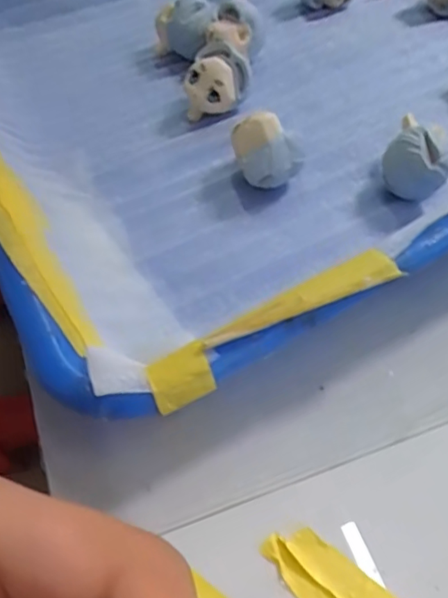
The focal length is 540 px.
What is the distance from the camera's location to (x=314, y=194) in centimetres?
20.5

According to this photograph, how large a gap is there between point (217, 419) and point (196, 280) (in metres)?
0.057

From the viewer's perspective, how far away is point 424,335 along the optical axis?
16.9 centimetres

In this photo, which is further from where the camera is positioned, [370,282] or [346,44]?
[346,44]

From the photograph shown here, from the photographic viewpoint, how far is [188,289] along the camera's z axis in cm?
18.4

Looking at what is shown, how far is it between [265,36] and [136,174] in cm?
9.2

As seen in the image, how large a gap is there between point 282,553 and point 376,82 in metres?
0.195

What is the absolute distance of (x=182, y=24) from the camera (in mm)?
240

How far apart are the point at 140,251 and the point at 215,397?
70 millimetres

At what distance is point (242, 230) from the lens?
195mm

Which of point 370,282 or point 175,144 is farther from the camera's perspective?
point 175,144

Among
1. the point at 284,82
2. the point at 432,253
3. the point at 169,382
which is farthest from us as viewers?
the point at 284,82

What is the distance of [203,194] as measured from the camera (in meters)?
0.206

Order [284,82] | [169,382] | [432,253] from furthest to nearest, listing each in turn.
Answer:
[284,82] → [432,253] → [169,382]

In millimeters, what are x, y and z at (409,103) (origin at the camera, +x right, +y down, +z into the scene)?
(77, -80, 229)

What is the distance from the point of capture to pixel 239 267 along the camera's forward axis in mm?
188

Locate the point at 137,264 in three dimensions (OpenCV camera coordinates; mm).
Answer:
(-29, -11, 188)

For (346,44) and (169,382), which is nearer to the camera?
(169,382)

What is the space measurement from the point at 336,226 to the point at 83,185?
0.096 m

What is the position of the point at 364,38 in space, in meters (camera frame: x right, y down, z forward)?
(0.064, -0.118, 0.257)

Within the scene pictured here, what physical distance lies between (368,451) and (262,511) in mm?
35

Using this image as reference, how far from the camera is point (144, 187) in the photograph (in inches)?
8.20

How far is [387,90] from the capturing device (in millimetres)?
234
